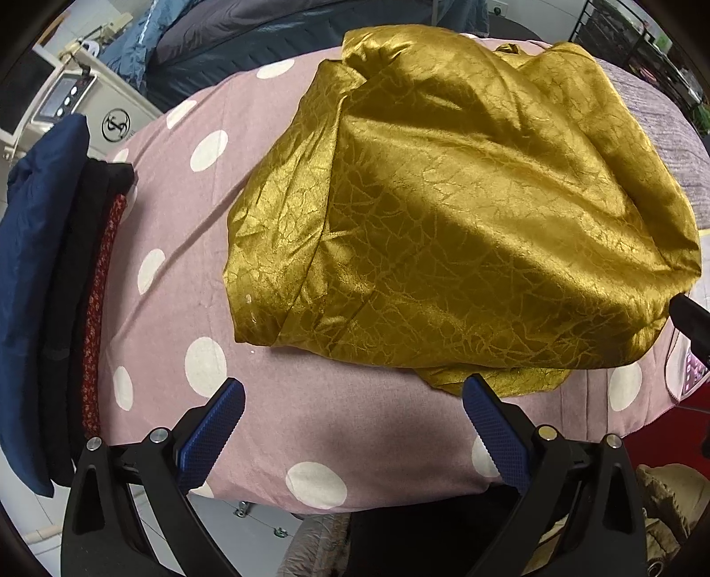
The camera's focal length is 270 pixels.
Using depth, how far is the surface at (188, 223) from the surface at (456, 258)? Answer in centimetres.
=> 35.6 centimeters
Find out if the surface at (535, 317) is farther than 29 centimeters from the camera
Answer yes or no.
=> No
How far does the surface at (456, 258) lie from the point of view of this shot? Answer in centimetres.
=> 14.7 centimeters
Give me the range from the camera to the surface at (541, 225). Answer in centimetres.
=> 12.1 centimeters
